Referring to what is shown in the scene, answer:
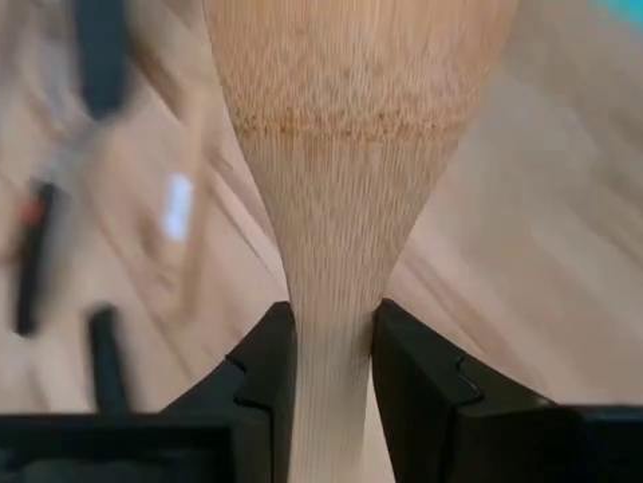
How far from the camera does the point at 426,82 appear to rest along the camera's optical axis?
0.245 feet

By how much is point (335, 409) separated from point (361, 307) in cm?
2.7

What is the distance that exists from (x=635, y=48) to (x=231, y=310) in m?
0.21

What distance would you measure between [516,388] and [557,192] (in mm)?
129

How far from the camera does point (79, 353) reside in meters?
0.29

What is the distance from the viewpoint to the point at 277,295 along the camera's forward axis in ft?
0.73

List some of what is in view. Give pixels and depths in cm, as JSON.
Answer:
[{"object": "flat bowl", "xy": [361, 54], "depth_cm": 7.1}]

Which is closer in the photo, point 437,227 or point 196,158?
point 437,227

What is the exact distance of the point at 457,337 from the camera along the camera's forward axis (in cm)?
18.3

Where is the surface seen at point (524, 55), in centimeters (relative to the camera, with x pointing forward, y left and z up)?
(17.9, -8.2, 7.5)

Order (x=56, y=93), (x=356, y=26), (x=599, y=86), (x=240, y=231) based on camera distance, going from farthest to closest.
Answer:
1. (x=56, y=93)
2. (x=240, y=231)
3. (x=599, y=86)
4. (x=356, y=26)

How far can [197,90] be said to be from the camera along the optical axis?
26.2 cm

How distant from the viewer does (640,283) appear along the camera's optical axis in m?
0.16

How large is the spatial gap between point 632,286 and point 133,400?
0.871 ft

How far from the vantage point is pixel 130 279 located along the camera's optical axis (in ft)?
0.91

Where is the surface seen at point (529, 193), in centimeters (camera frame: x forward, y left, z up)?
(17.5, -8.2, 1.9)

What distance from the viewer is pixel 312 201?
81mm

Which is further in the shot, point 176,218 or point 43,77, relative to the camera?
point 43,77
